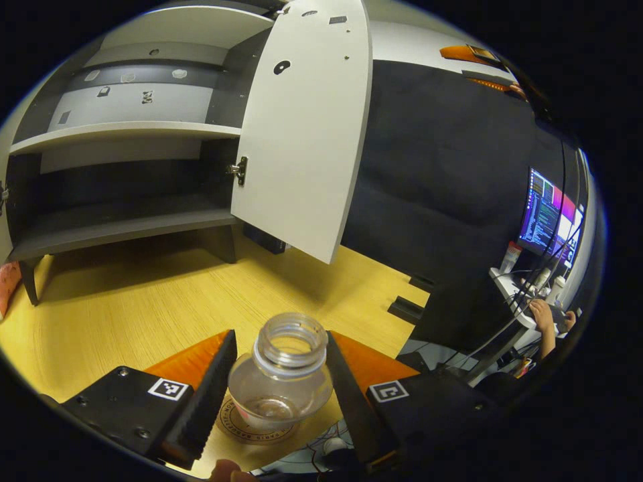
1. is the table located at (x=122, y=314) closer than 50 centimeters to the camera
Yes
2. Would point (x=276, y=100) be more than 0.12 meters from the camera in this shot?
Yes
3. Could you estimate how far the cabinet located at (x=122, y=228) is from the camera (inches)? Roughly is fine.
9 inches
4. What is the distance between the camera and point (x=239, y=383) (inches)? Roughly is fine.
4 inches
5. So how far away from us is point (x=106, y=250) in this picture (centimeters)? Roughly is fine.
33 centimeters
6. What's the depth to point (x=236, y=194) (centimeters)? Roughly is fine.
36 centimeters
